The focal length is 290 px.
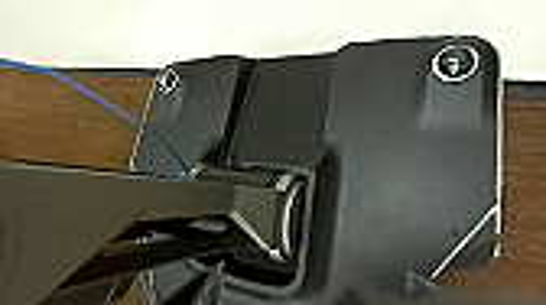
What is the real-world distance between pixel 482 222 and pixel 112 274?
39.4 cm

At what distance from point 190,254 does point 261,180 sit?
6.04 inches

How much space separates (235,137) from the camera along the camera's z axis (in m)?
0.564

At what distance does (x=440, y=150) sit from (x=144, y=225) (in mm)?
371

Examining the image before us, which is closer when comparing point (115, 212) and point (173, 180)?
point (115, 212)

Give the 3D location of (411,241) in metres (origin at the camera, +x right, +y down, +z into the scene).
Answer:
(0.180, 0.117, 0.380)

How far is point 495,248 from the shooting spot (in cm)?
35.9

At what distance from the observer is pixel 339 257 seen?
15.89 inches

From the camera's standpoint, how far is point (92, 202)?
0.599 feet

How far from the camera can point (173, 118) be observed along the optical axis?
2.014ft

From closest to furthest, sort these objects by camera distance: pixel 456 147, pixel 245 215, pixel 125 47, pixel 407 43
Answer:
pixel 245 215 → pixel 456 147 → pixel 407 43 → pixel 125 47

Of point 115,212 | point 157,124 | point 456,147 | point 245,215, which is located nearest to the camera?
point 115,212

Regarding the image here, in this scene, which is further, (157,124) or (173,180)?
(157,124)

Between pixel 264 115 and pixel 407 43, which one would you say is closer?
pixel 407 43

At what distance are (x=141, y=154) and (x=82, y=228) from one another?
1.600 ft

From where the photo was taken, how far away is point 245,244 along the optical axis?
0.360 m

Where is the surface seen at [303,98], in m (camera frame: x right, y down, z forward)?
(0.057, -0.097, 0.534)

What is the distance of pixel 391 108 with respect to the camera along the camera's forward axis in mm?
431

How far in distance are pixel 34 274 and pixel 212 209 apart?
160 mm

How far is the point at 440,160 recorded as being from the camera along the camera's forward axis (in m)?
0.393

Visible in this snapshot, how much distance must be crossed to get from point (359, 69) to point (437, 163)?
0.183m

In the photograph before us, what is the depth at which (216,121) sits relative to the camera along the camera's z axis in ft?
1.843

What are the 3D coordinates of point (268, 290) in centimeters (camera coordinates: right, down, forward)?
(-0.6, 19.6, 41.5)
